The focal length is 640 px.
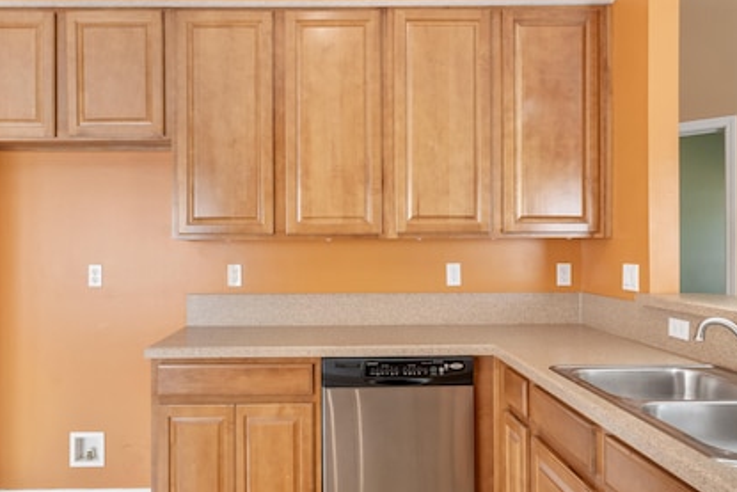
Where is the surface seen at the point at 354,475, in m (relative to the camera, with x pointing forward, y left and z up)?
(2.60, 0.06, -0.94)

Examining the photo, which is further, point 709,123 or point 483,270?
point 709,123

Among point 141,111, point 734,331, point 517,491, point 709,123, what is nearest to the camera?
point 734,331

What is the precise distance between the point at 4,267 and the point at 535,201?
2.71 metres

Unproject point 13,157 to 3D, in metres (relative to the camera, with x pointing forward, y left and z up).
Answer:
(3.24, 1.86, 0.46)

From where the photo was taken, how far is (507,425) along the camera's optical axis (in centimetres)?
252

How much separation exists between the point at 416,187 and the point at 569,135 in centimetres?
74

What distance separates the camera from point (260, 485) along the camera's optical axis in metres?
2.59

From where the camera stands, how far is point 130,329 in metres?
3.32

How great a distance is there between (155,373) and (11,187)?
146cm

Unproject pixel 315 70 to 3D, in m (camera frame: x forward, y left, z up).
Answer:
(2.93, 0.25, 0.81)

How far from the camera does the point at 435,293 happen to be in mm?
3292

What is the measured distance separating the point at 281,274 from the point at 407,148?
0.93 m

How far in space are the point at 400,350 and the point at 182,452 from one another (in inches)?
38.9

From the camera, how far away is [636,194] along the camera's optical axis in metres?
2.77

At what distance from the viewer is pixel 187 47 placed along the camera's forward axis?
2873 millimetres

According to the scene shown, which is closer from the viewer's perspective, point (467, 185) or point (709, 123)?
point (467, 185)

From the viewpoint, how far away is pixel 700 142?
4906mm

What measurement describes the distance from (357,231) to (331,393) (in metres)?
0.76

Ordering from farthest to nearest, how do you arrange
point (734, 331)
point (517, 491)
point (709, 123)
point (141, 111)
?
point (709, 123)
point (141, 111)
point (517, 491)
point (734, 331)

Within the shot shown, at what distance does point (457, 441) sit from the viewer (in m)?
2.62

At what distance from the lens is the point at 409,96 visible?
294 cm

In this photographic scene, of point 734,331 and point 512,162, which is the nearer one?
point 734,331
